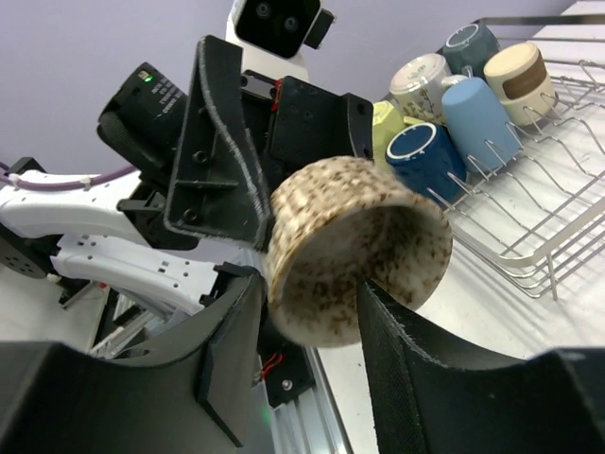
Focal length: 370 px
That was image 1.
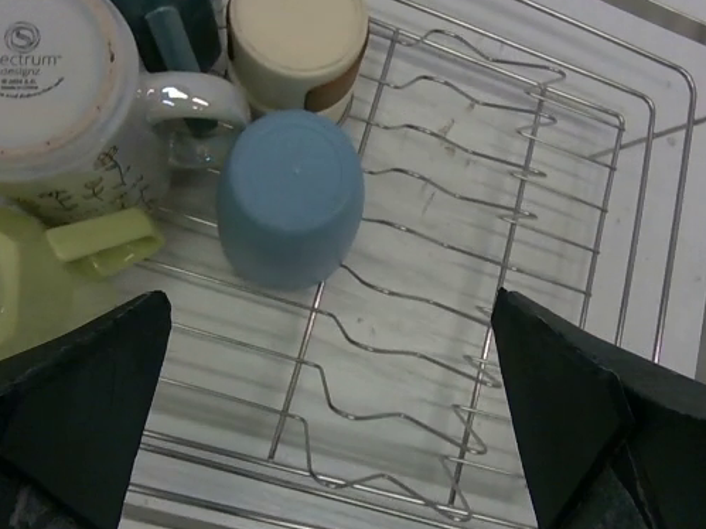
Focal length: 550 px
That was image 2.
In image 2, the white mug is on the left.
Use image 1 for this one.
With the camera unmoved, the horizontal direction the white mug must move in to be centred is left.
